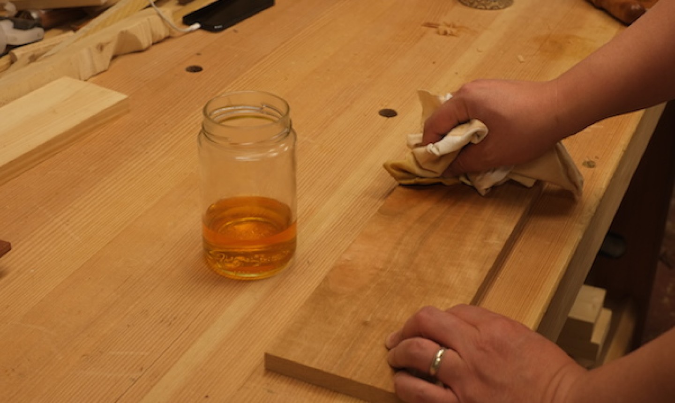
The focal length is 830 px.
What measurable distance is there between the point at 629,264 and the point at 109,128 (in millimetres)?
1271

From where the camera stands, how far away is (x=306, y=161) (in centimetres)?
104

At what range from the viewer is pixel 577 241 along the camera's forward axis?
918mm

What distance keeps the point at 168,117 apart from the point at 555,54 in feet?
2.01

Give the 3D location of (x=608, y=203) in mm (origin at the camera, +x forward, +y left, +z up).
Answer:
(1057, -347, -3)

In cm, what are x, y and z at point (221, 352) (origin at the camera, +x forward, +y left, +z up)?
(76, 11, -14)

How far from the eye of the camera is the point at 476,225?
916mm

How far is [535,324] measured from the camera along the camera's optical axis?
79 centimetres

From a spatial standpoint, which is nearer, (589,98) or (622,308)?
(589,98)

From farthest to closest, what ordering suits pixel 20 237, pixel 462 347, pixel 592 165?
pixel 592 165 > pixel 20 237 > pixel 462 347

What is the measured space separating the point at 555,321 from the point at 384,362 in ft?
1.01

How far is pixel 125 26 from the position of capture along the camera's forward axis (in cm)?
125

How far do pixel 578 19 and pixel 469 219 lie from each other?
2.18ft

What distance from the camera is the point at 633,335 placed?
6.14 feet

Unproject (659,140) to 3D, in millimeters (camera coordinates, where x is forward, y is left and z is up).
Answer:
(1767, -689, 131)

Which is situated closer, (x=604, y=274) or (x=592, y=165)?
(x=592, y=165)

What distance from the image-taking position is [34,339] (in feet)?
2.48

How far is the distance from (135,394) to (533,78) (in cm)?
78

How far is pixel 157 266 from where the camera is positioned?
86 centimetres

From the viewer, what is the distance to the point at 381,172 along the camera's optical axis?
3.35ft

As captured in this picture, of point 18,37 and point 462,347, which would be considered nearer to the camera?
point 462,347

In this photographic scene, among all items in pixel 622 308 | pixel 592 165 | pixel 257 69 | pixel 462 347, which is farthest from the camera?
pixel 622 308

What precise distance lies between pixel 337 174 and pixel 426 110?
0.13 metres
